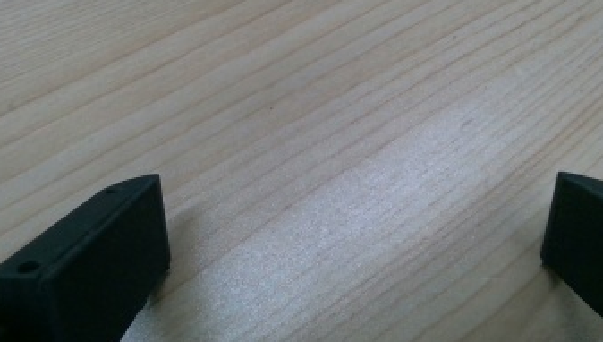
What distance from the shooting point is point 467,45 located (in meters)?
0.148

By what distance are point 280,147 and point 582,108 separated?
0.109 meters

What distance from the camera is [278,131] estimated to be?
132 millimetres

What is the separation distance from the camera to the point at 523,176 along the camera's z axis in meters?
0.124

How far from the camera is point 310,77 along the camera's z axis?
0.142 metres

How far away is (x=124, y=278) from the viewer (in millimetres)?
75

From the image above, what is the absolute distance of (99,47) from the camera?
0.492 feet

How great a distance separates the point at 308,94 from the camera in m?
0.139

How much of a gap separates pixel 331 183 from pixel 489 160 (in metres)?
0.053

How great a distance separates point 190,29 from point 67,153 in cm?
6.4

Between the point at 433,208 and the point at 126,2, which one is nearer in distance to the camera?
the point at 433,208

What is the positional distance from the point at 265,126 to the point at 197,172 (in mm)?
27

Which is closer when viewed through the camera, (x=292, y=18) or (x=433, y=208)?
(x=433, y=208)

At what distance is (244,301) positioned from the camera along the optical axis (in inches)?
4.29

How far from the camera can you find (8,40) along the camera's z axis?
0.500 feet

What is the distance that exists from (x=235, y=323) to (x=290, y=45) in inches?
3.93

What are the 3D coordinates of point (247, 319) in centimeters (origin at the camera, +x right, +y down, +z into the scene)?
(-1.5, 4.0, 10.7)

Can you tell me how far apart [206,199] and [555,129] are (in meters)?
0.121

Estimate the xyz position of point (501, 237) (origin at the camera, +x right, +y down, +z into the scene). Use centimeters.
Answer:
(6.1, 2.0, 11.6)

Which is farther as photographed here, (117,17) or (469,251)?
(117,17)

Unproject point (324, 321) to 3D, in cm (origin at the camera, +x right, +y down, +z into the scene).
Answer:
(0.6, 4.1, 10.6)
